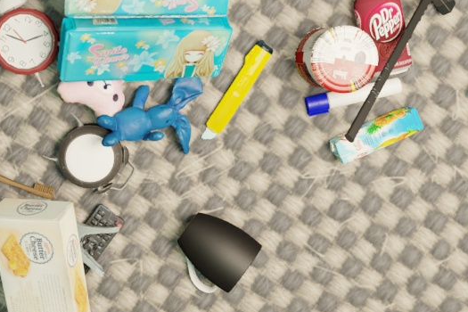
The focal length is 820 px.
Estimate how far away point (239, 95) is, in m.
1.15
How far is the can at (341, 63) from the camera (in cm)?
110.5
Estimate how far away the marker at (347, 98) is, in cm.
115.9
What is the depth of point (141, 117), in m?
1.09
